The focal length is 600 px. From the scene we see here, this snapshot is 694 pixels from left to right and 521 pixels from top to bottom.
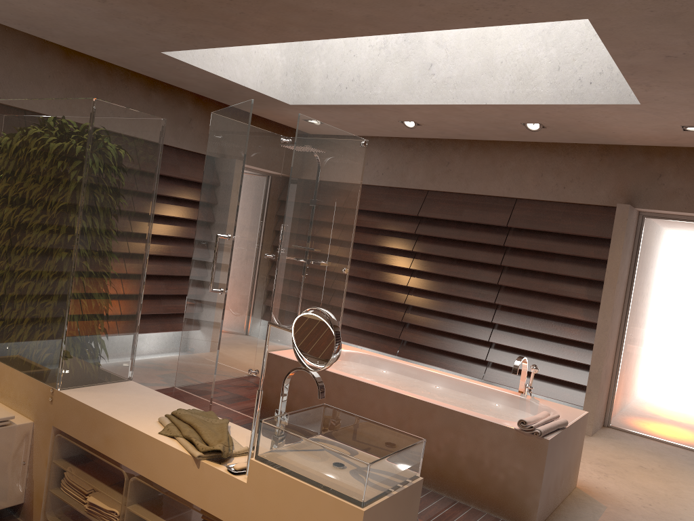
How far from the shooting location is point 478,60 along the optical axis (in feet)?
14.6

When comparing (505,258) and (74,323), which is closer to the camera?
(74,323)

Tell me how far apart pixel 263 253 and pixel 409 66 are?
2041mm

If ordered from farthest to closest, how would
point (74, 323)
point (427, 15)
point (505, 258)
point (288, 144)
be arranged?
point (505, 258) → point (288, 144) → point (427, 15) → point (74, 323)

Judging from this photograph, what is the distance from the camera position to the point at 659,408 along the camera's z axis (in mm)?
5334

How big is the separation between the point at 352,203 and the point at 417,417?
1.95m

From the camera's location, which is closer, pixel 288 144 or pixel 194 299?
pixel 194 299

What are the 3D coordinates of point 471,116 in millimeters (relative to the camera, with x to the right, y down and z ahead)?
(1007, -1166, 4867)

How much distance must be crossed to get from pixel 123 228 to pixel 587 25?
3.28m

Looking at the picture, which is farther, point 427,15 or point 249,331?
point 249,331

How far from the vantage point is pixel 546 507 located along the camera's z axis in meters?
3.33

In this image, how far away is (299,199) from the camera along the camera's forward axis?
4347 mm

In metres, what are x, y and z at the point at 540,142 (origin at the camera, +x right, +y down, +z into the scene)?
(1.85, -1.13, 5.75)

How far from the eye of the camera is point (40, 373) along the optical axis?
2.55 m

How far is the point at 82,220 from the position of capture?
244 centimetres

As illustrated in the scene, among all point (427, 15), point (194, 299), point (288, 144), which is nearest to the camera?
point (427, 15)

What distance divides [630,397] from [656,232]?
1.51 meters

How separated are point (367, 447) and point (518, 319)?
13.3 feet

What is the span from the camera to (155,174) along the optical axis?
2696 mm

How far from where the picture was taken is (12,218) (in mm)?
2738

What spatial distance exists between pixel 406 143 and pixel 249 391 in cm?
320

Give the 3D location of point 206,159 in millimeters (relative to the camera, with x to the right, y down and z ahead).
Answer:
(-1100, -792, 4699)

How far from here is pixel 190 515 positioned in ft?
7.21
